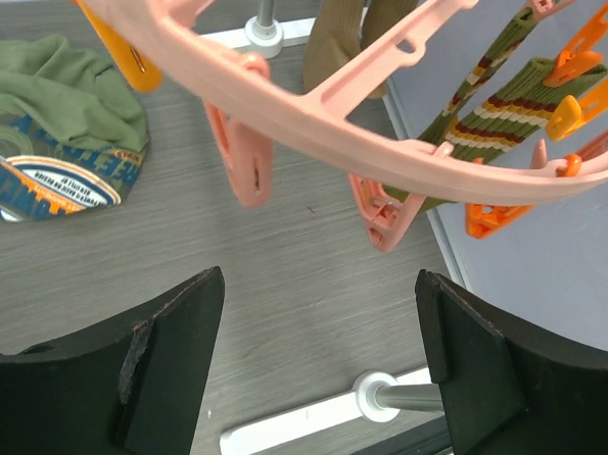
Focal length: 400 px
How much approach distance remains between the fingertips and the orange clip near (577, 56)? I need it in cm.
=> 20.3 cm
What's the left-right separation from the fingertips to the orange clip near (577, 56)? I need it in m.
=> 0.183 m right
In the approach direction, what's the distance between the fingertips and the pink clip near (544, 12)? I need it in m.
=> 0.252 m
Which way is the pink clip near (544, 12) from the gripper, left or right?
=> right
